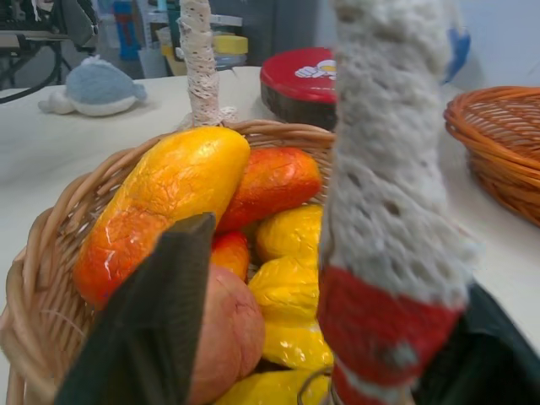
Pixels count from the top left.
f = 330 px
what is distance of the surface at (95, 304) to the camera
13.8 cm
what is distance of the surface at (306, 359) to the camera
15.3 cm
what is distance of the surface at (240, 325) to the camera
13.8 cm
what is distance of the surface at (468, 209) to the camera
31.4 cm
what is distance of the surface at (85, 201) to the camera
17.1 cm
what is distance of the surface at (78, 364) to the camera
5.8 cm
